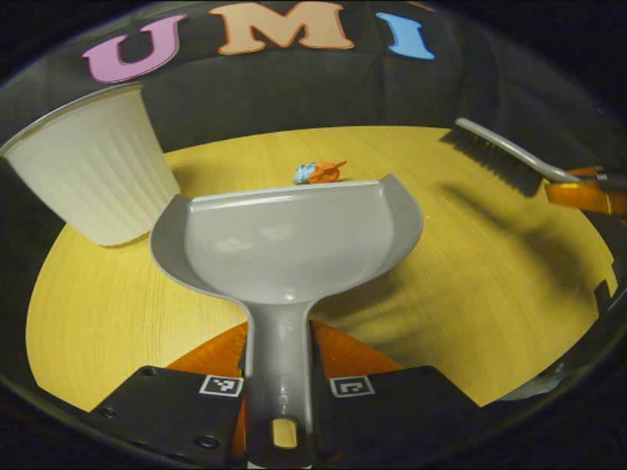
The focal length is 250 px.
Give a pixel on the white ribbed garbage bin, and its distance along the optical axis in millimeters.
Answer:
(94, 166), 168 millimeters

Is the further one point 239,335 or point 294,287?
point 294,287

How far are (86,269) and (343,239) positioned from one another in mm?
374

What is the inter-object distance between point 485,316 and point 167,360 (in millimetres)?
331

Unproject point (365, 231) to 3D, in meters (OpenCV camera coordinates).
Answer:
(0.042, -0.003, 0.194)

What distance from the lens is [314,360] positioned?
9.7 cm

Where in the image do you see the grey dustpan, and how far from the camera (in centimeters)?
(288, 238), 19.2 centimeters

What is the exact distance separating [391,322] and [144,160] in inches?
13.25

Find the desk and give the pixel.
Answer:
(120,319)

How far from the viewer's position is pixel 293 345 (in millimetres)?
113

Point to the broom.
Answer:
(499, 155)

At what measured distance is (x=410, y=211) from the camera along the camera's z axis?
0.577 ft

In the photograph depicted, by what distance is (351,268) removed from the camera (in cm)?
17.7

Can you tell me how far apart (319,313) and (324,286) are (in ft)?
0.20

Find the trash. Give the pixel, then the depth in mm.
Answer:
(318, 172), 387 mm

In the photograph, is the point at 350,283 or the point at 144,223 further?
the point at 144,223

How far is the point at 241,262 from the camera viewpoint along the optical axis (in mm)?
180

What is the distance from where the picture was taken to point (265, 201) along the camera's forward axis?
0.693ft

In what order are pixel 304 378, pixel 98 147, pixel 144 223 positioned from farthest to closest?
pixel 144 223
pixel 98 147
pixel 304 378

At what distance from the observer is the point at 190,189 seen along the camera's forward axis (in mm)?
395

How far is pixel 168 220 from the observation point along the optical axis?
7.09 inches

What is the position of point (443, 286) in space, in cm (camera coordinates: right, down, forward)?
(14.6, 6.2, 23.8)
